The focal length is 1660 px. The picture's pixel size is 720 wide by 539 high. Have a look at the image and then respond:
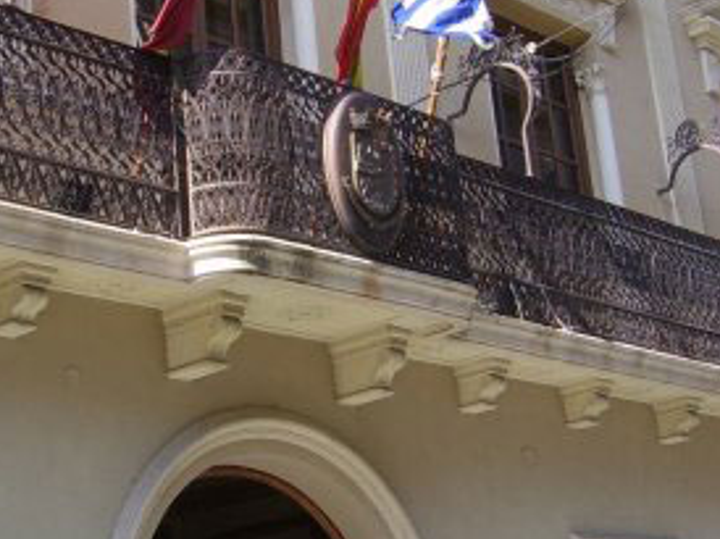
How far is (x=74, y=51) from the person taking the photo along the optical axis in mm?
7872

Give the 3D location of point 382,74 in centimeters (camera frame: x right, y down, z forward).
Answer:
(15, -127, 1080)

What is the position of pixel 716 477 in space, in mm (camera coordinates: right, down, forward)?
(2578, 1500, 12135)

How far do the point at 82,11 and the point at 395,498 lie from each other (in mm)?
3251

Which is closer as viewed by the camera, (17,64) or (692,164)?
(17,64)

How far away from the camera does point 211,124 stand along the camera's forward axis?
8.13m

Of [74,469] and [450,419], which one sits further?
[450,419]

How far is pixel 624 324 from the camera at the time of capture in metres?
10.6

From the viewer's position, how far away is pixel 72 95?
7.80 m

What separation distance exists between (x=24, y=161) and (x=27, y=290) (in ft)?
1.93

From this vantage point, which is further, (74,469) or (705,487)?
(705,487)

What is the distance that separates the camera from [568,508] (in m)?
10.8

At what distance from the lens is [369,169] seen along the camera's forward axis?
8603 millimetres

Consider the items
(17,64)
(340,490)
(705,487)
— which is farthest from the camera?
(705,487)

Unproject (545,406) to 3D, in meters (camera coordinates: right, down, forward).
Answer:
(1.20, 0.89, 10.87)

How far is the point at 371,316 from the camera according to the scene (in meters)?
8.72

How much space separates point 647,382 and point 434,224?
2.43 metres

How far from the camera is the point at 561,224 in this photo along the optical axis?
10.4 m

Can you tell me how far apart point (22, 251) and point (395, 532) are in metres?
3.18

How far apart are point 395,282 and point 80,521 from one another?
6.48 feet

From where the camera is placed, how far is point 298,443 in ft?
30.1

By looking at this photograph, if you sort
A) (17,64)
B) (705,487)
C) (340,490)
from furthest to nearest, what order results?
(705,487) → (340,490) → (17,64)

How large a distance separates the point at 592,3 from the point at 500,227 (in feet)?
11.9
